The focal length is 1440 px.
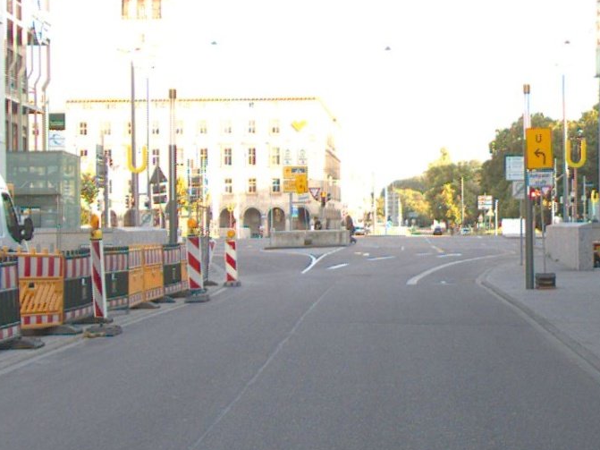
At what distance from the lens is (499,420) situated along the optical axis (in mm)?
11682

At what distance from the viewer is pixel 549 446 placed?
33.3 ft

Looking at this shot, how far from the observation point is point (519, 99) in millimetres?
32662

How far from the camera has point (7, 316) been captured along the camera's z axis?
17.7 m

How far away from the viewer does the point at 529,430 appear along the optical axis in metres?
11.1

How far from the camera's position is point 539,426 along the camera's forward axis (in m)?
11.3

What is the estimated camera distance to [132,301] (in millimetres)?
25009
